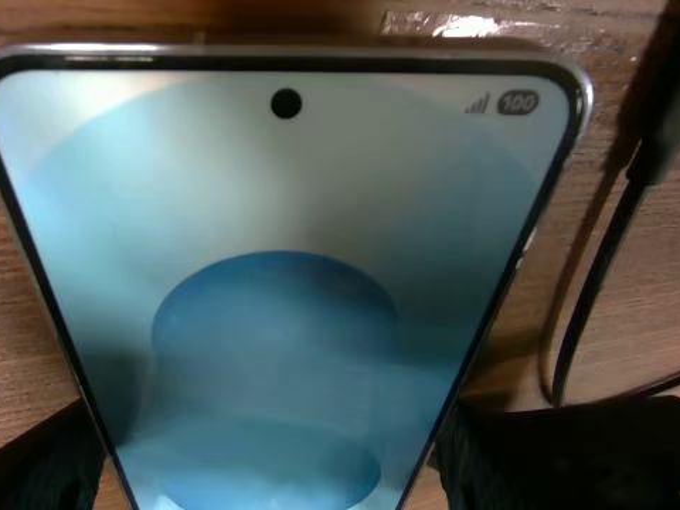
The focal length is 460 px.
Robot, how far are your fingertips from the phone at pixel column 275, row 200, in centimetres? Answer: 5.4
